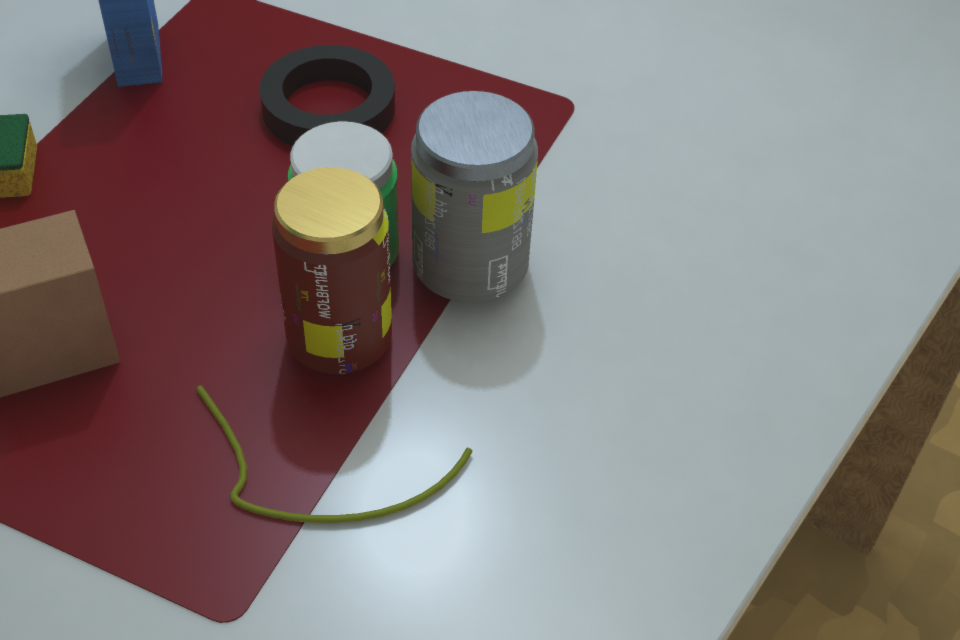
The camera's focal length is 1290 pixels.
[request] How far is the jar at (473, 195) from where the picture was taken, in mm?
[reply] Approx. 877 mm
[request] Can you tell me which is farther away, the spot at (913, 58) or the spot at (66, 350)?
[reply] The spot at (913, 58)
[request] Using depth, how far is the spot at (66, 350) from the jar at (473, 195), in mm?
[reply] Approx. 300 mm
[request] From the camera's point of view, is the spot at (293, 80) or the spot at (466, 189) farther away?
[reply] The spot at (293, 80)
